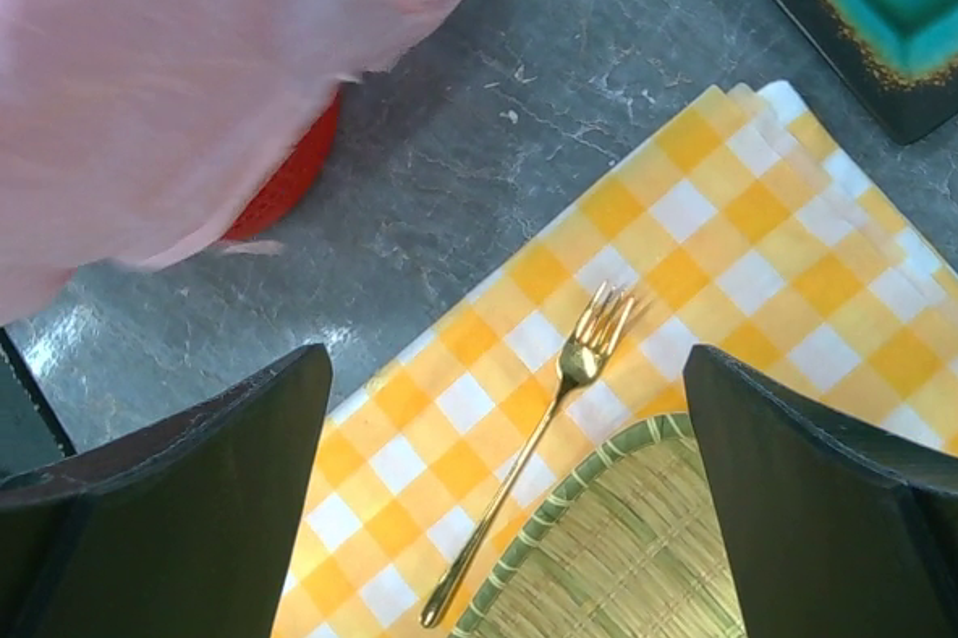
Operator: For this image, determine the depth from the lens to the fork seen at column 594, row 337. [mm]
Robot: 335 millimeters
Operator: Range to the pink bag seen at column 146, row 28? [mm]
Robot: 195 millimeters
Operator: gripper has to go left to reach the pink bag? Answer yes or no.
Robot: Yes
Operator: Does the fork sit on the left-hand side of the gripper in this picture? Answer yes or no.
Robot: No
